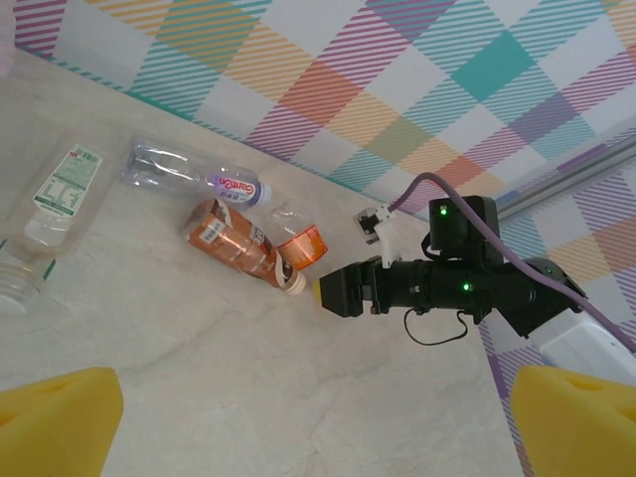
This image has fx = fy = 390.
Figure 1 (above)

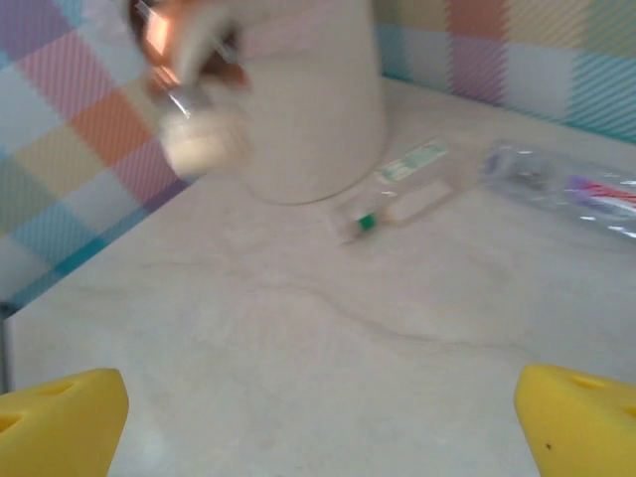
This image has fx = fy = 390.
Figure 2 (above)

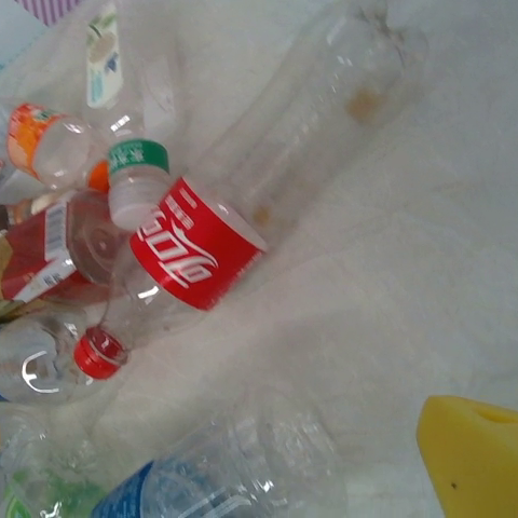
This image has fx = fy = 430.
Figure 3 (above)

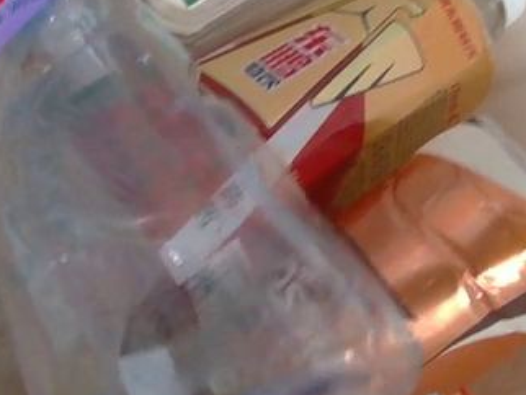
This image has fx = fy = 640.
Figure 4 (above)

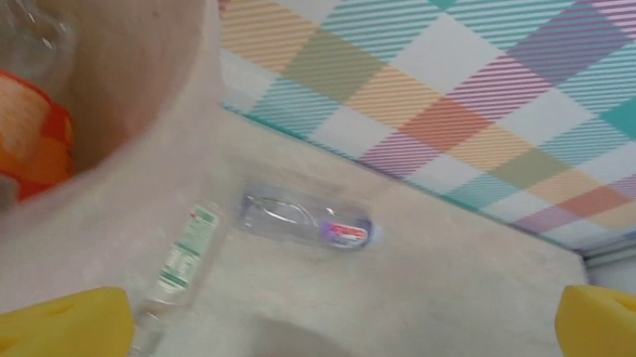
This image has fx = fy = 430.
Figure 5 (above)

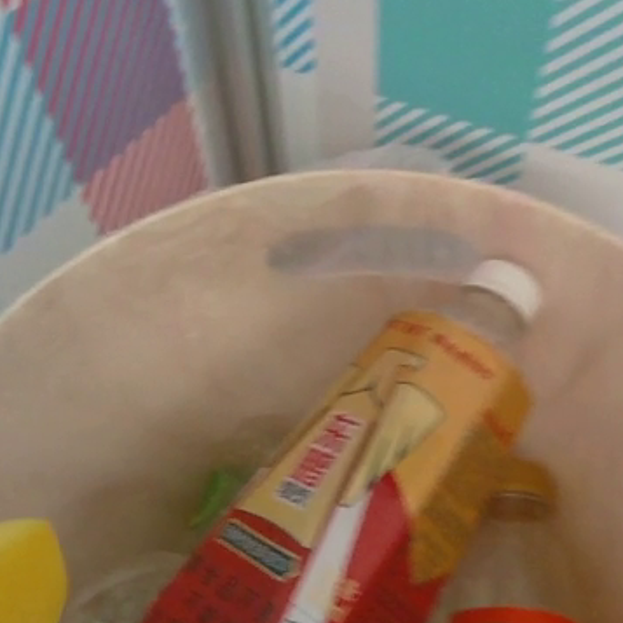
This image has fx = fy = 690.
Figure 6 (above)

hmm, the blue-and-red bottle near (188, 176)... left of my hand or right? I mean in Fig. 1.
left
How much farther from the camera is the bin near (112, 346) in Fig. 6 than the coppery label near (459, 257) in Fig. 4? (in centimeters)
9.9
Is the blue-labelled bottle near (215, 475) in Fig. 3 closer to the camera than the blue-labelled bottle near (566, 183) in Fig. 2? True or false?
True
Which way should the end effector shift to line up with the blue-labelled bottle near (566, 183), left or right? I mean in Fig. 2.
right
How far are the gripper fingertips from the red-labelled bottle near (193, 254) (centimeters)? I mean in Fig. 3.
11.9
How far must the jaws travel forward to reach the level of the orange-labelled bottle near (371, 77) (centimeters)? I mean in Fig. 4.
11.6
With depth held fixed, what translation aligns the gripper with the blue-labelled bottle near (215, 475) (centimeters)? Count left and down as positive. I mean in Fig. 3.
-0.6, 11.2
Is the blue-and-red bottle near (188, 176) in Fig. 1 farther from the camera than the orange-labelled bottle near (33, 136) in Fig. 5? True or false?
True
